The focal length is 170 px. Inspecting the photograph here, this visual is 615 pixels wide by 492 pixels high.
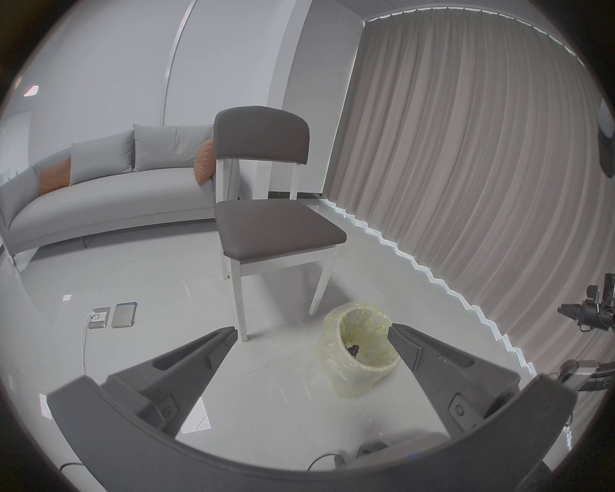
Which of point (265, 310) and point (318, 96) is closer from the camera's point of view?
point (265, 310)

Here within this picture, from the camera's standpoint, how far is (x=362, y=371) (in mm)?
363

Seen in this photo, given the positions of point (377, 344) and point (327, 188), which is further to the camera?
point (327, 188)

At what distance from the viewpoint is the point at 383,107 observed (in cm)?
136.1

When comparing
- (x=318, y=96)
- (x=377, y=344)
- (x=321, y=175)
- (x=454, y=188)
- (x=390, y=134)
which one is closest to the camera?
(x=377, y=344)

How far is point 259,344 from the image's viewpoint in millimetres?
584

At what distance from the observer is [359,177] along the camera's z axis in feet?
5.87

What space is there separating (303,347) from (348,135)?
226.1 cm

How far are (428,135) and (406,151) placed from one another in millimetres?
269

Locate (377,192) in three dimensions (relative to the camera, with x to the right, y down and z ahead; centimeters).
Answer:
(77.2, -61.7, 171.5)

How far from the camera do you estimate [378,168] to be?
1607mm

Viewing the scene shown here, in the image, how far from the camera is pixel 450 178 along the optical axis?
107.9 cm

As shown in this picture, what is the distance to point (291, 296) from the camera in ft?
2.75

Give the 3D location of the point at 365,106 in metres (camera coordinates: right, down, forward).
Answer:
(0.680, -1.652, 1.514)

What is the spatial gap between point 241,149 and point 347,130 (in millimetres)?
1893

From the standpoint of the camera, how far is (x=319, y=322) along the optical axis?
2.414 ft

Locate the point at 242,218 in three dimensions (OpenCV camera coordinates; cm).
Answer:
(-19.7, -8.8, 47.7)

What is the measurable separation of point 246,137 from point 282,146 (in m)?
0.15

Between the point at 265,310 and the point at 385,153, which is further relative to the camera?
the point at 385,153

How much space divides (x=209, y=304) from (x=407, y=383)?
0.95 meters

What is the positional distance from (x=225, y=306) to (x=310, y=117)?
7.061 ft

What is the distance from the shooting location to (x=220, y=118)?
1.426 feet

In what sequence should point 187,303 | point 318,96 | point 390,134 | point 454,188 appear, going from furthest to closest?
1. point 318,96
2. point 390,134
3. point 454,188
4. point 187,303
